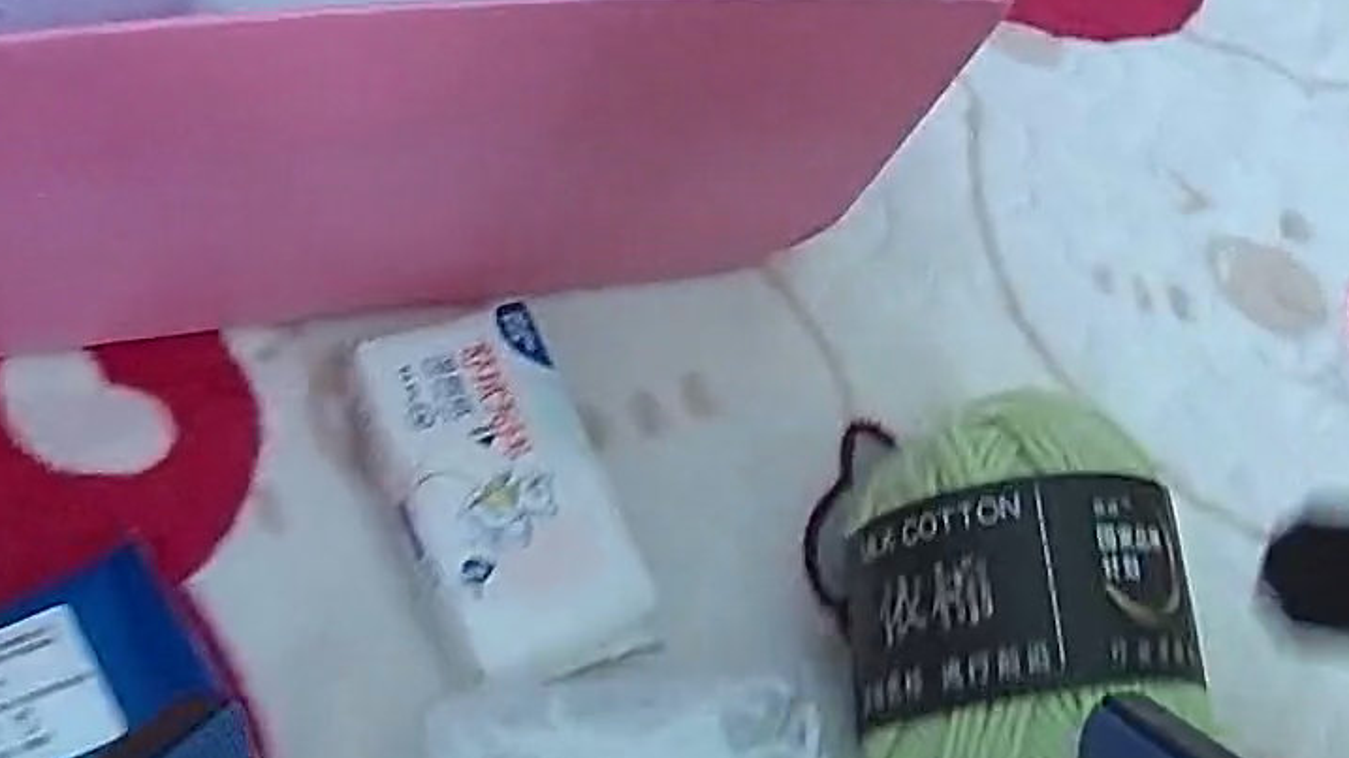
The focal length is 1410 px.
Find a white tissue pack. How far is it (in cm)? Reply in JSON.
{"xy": [501, 503], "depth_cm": 28.9}
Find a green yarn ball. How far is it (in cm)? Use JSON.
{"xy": [999, 672], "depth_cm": 25.3}
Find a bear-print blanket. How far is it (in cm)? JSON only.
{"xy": [1206, 126], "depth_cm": 42.9}
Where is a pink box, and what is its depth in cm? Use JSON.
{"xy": [190, 202], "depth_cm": 24.8}
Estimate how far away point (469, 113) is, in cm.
24.9
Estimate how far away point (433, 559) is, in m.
0.281
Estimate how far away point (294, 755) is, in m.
0.269
